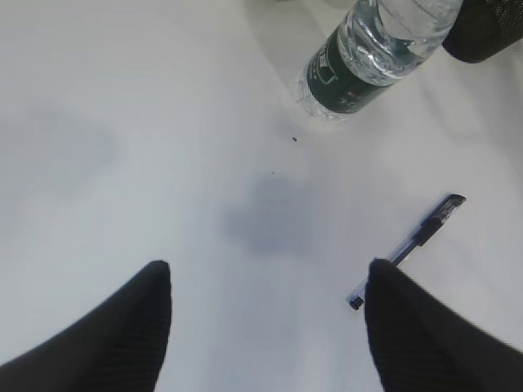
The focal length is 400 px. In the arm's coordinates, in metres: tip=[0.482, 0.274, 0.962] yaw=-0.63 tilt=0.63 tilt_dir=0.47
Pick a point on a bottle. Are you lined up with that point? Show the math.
Bottle: at (384, 38)
Where the gripper would land, going straight down: (184, 269)
Offset right in the picture ~ 0.098 m
Offset up in the picture ~ 0.140 m
Picture right, in the arm's axes = (cos(yaw), sin(yaw)) = (cos(-0.63), sin(-0.63)) = (0.808, -0.589)
Picture up, in the arm's axes = (-sin(yaw), cos(yaw)) = (0.589, 0.808)
Move = offset right * picture right + offset up * picture up = 0.098 * (0.808, -0.589) + 0.140 * (0.589, 0.808) = (0.162, 0.055) m
Goal = tip + move = (0.482, 0.274) + (0.162, 0.055) = (0.644, 0.329) m
Length of the move = sqrt(0.162**2 + 0.055**2) = 0.171 m
Lined up (within 0.02 m)? 0.171 >= 0.02, so no
